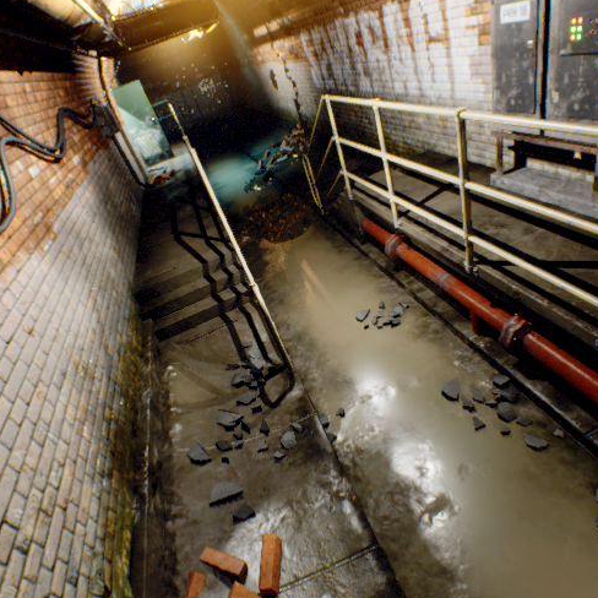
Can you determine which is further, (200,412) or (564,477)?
(200,412)

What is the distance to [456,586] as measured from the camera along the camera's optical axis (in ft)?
8.00

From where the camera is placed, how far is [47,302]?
2825 millimetres

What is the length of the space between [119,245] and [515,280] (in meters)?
4.72

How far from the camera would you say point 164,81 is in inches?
654

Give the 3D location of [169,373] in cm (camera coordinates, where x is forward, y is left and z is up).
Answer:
(426, 141, -81)

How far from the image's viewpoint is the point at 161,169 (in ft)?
35.8

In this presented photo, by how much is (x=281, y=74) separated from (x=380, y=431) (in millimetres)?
10631

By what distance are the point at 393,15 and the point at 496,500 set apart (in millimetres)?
5640

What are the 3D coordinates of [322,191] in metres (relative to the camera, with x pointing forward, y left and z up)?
(8.14, -0.49, 2.22)

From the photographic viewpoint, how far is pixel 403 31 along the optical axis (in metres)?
5.11

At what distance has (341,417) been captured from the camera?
12.2 feet

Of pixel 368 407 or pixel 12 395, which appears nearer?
pixel 12 395

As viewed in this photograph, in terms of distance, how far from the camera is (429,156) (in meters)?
5.62

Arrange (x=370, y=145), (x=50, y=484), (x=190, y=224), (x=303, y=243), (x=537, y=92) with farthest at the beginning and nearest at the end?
(x=370, y=145) → (x=303, y=243) → (x=190, y=224) → (x=537, y=92) → (x=50, y=484)

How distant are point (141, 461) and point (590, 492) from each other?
3221mm

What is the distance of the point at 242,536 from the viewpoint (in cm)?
282

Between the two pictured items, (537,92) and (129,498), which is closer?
(129,498)

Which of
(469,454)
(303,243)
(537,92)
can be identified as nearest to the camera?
(469,454)

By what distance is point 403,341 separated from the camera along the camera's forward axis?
4255 mm

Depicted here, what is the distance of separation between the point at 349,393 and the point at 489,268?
173cm

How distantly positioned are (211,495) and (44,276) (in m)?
2.10

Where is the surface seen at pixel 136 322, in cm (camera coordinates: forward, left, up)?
(460, 191, -28)
